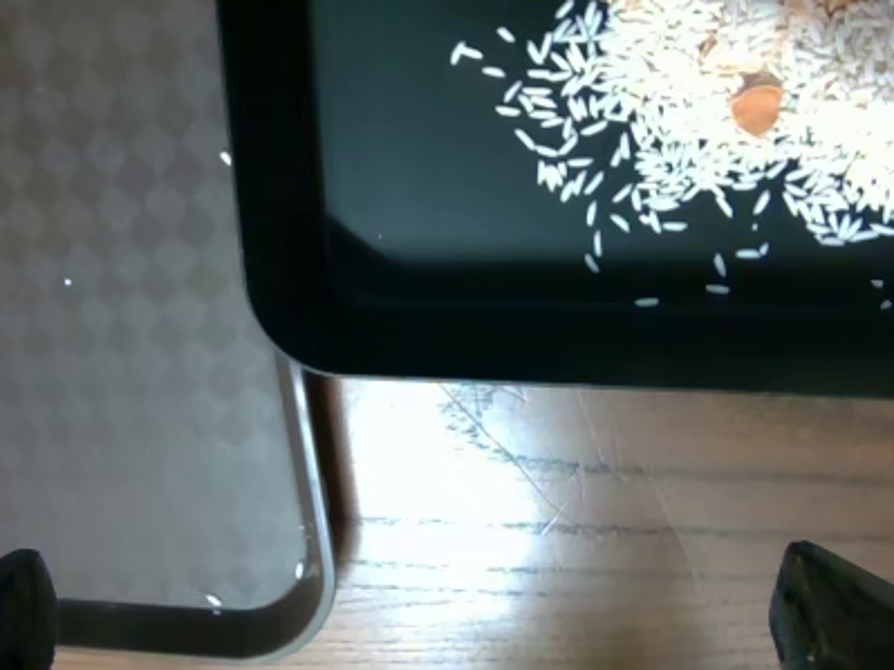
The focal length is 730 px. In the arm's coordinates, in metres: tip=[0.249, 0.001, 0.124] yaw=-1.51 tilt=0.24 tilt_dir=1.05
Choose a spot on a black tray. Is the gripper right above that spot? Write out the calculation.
Black tray: pixel (417, 278)
Spot straight below the gripper: (484, 350)
Error right in the image ≈ -0.023 m
Error up in the image ≈ 0.014 m
Image right, in the arm's axes = (cos(yaw), sin(yaw)) = (cos(-1.51), sin(-1.51)) = (0.061, -0.998)
Image up, in the arm's axes = (-sin(yaw), cos(yaw)) = (0.998, 0.061)
Move = error right × image right + error up × image up = -0.023 × (0.061, -0.998) + 0.014 × (0.998, 0.061) = (0.013, 0.024) m
Target = tip + move = (0.249, 0.001) + (0.013, 0.024) = (0.262, 0.025) m
Distance to move = √(0.013² + 0.024²) = 0.027 m
Lined up (within 0.02 m)? 0.027 ≥ 0.02, so no
